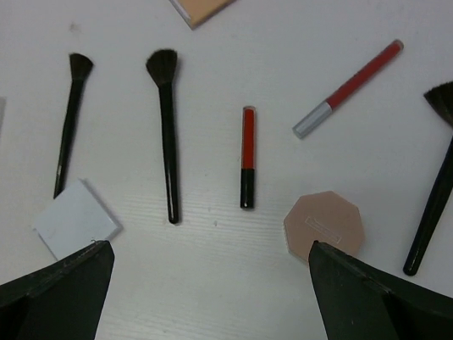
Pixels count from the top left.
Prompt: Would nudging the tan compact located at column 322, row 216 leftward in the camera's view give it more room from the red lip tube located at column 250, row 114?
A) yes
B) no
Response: B

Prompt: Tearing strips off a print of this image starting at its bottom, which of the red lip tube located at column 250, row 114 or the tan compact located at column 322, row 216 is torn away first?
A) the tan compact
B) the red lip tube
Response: A

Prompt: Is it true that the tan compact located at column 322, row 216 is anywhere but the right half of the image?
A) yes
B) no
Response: B

